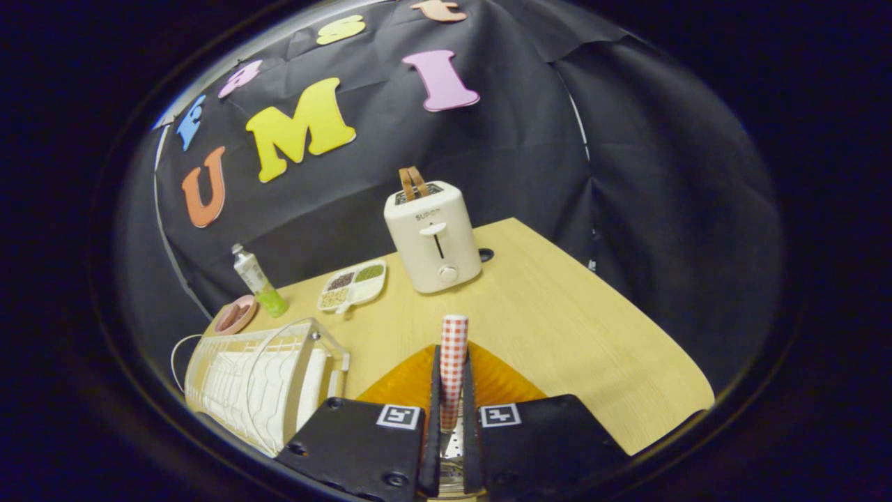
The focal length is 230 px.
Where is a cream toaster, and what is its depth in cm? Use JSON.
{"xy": [428, 222], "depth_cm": 28.4}
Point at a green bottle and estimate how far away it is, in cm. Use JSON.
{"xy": [270, 300], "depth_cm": 38.2}
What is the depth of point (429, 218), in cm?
28.2
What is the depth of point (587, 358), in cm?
18.0
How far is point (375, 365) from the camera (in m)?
0.250
